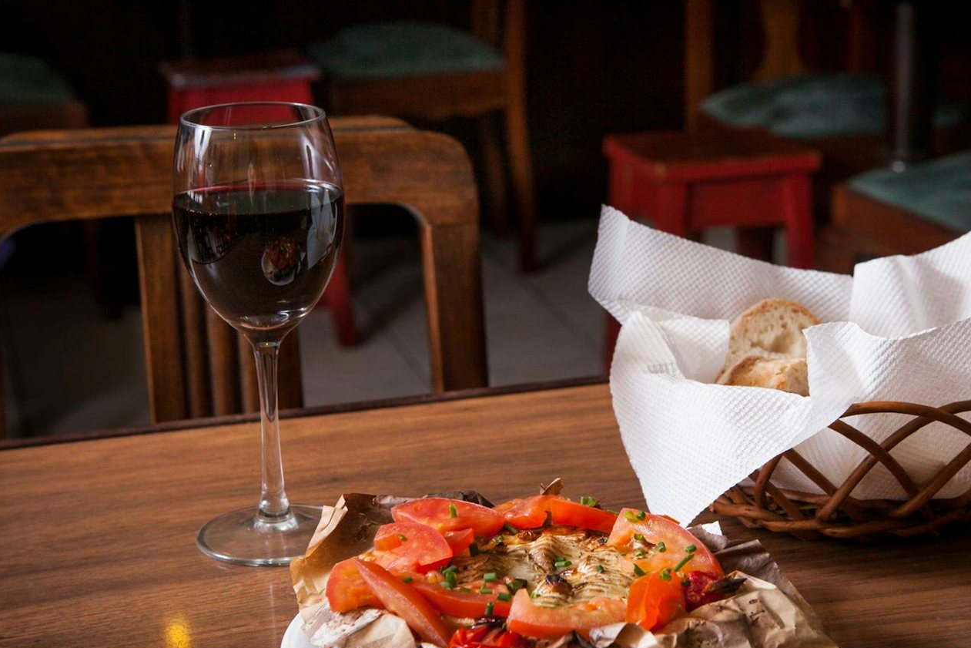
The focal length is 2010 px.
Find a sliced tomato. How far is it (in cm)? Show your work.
Position in the image: (562, 616)
Edges: (507, 619), (624, 612)
Apparent size = sqrt((624 - 507)**2 + (619 - 612)**2) = 117 px
Actual size ~ 4.5 cm
Depth = focal length * actual size / apparent size = 2010 * 4.5 / 117 = 77.3 cm
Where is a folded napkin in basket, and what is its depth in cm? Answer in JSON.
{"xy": [852, 354], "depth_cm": 91.8}
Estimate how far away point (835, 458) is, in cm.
94.1
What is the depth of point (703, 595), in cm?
80.3
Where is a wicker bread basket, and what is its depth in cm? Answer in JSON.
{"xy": [918, 495], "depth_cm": 92.3}
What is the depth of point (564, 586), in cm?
79.7
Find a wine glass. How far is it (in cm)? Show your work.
Position in the image: (259, 271)
Edges: (256, 102), (262, 563)
Apparent size = sqrt((262 - 256)**2 + (563 - 102)**2) = 461 px
Actual size ~ 21.0 cm
Depth = focal length * actual size / apparent size = 2010 * 21.0 / 461 = 91.6 cm
